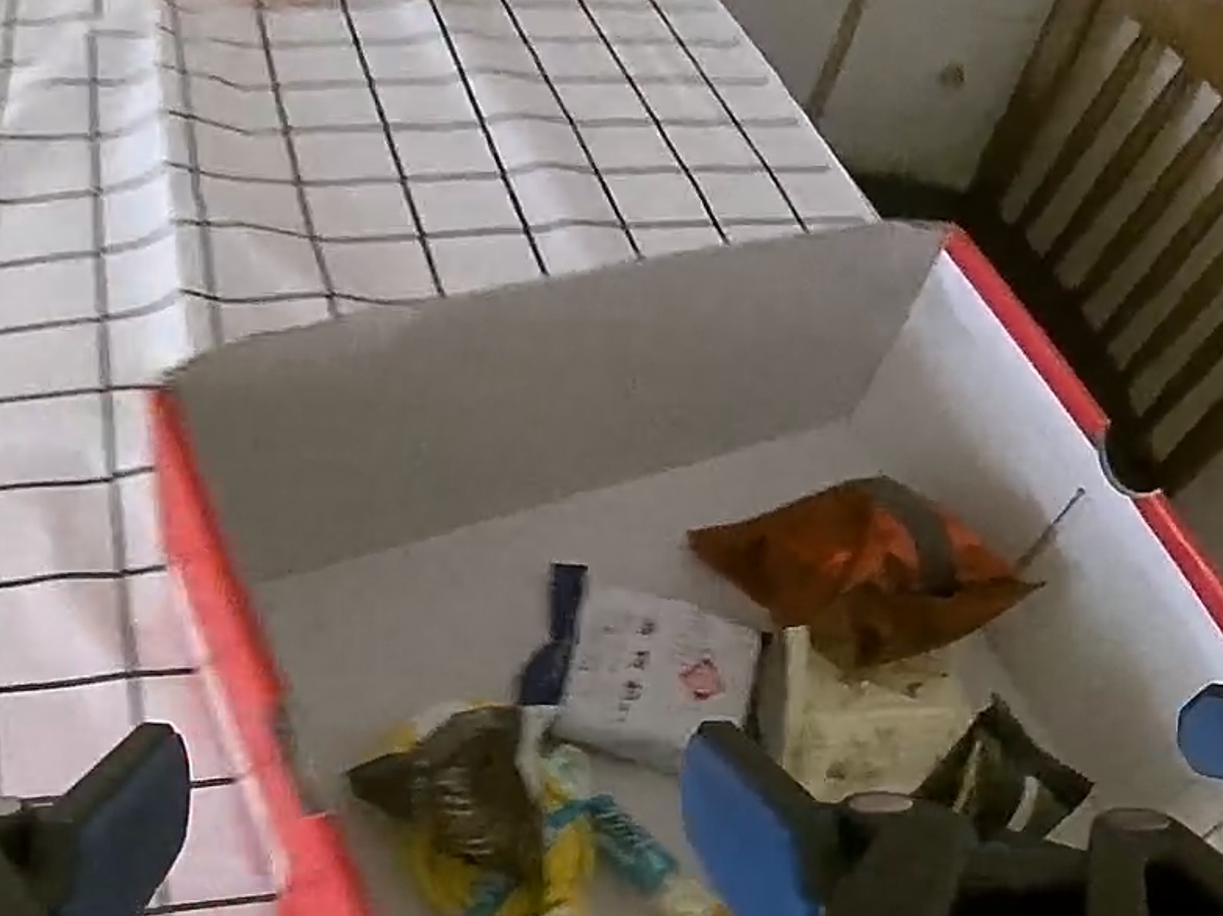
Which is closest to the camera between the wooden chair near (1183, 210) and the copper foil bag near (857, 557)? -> The copper foil bag.
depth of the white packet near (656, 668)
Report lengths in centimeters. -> 35.9 cm.
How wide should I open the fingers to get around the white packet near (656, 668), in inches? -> 2.3 in.
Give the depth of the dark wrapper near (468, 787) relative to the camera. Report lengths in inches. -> 11.6 in.
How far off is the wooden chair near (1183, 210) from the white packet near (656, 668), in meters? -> 0.892 m.
